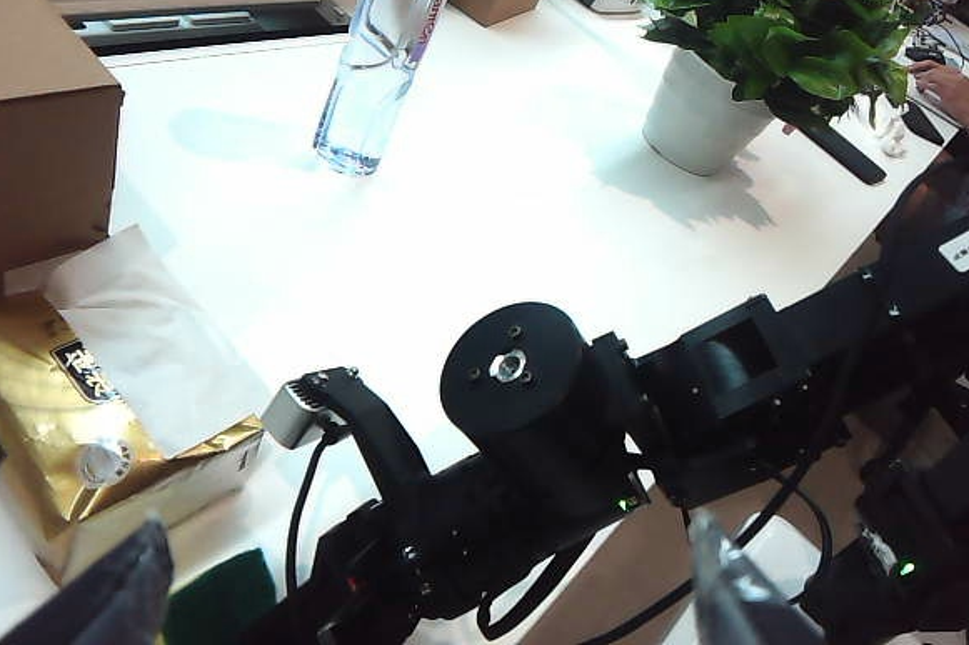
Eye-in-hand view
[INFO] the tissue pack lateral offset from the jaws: 0.19 m left
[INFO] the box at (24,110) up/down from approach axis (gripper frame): 0.03 m down
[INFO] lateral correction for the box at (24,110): Left
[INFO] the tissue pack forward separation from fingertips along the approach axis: 0.20 m
